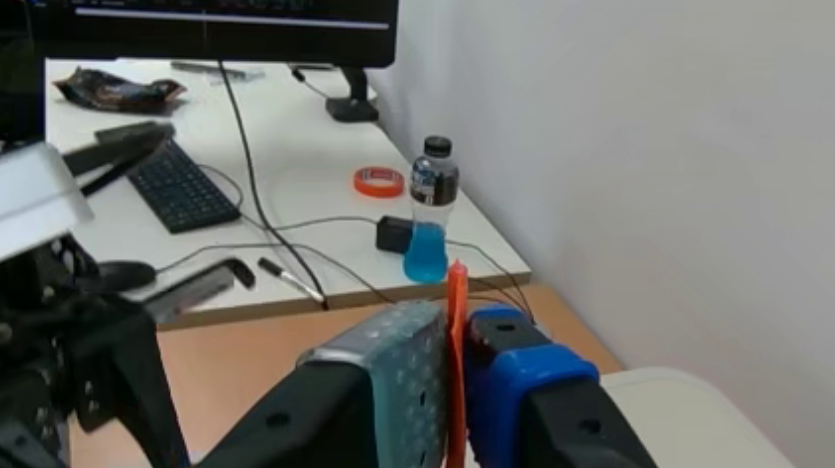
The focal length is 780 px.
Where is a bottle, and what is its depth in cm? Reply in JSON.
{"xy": [433, 175], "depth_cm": 109.2}
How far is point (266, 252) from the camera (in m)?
1.181
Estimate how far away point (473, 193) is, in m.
1.456
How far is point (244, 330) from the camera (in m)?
1.042
